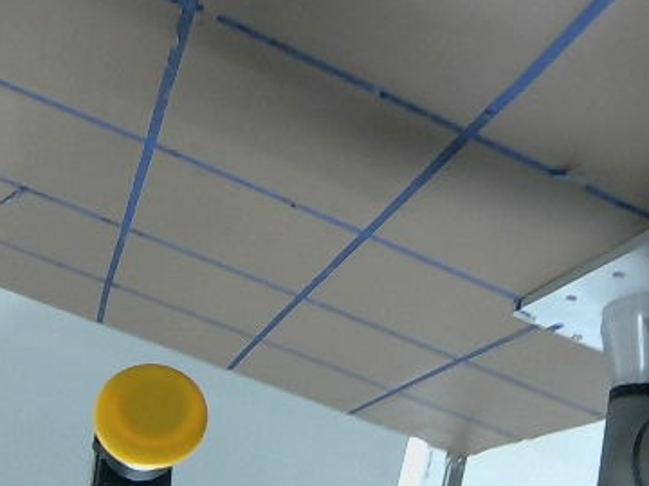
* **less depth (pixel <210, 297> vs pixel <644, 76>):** pixel <644, 76>
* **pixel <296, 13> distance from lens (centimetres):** 62
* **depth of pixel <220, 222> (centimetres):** 97
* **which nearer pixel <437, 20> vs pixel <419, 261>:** pixel <437, 20>
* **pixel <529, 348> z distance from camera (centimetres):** 99
